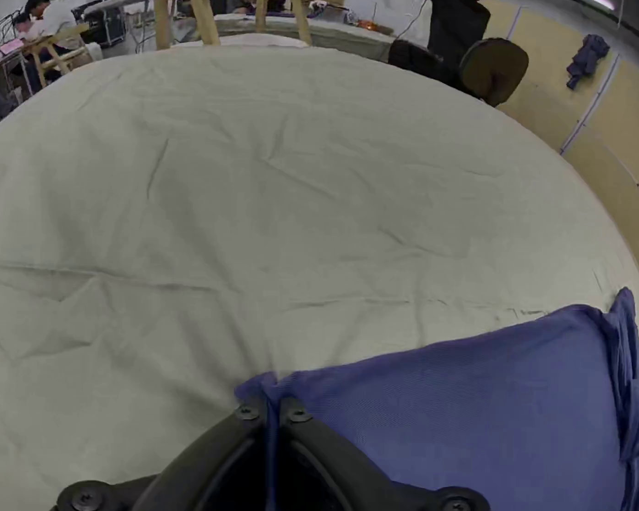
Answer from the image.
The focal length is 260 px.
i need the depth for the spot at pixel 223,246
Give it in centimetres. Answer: 12 cm.
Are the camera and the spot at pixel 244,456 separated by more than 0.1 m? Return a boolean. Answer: False
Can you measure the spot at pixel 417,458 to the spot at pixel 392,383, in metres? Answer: 0.04 m.
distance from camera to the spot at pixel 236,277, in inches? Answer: 5 in.
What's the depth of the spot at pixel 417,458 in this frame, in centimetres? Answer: 9 cm.
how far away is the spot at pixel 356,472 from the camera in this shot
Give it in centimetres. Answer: 6 cm.
